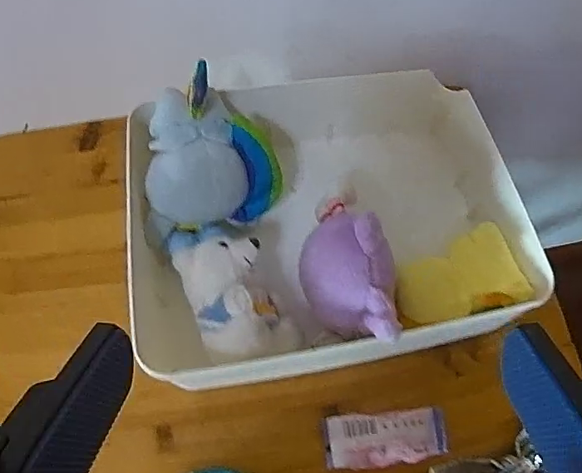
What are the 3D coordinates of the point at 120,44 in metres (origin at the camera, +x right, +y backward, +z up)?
(-0.156, -0.424, 0.172)

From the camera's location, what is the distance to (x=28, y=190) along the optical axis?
1.487ft

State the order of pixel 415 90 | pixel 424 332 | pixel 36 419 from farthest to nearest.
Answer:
1. pixel 415 90
2. pixel 424 332
3. pixel 36 419

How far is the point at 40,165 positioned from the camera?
1.532 feet

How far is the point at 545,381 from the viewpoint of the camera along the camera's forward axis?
88 mm

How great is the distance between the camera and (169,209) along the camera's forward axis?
0.384 meters

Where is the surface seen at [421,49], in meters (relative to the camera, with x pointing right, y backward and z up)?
(0.131, -0.474, 0.185)

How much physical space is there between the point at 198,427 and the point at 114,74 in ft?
1.069

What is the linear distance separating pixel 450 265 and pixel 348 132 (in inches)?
6.59

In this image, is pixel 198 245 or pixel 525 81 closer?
pixel 198 245

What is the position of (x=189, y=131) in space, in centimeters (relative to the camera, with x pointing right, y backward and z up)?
(-7.9, -38.4, 8.0)

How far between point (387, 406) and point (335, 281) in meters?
0.115

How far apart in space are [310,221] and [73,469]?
37.2 centimetres

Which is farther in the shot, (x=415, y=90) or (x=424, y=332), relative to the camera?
(x=415, y=90)

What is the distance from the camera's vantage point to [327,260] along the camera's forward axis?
35.1 centimetres

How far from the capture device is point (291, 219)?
44.5cm

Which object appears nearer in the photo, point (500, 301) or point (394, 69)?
point (500, 301)

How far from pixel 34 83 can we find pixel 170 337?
0.940ft

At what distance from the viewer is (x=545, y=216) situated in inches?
34.61

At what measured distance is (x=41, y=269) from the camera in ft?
1.362

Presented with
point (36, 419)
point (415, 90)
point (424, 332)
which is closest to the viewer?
point (36, 419)

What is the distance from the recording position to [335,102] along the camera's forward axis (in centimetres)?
44.2

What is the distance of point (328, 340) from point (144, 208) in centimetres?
17.5
